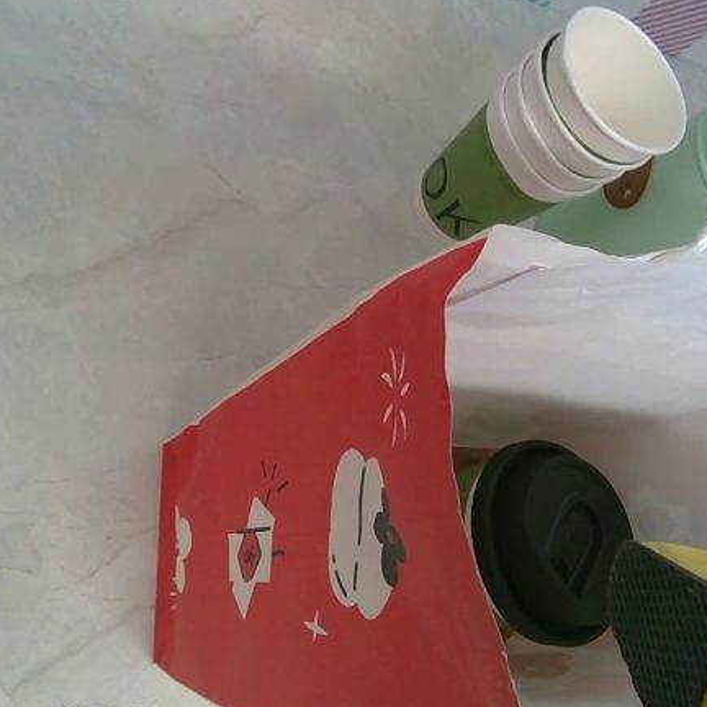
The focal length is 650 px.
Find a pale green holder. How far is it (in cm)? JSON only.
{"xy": [694, 180], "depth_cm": 38.4}
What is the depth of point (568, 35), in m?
0.326
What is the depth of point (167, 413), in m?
0.348
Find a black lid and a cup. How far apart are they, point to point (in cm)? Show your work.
Black lid: pixel (549, 519), depth ≈ 27.0 cm
Cup: pixel (614, 87), depth ≈ 34.7 cm
Gap in the image plane ≈ 22.3 cm
Depth gap = 34.7 - 27.0 = 7.7 cm
Distance = √(gap in the image plane² + depth gap²) = √(22.3² + 7.7²) = 23.6 cm
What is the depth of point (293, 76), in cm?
45.0
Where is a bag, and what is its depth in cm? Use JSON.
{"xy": [516, 336], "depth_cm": 22.5}
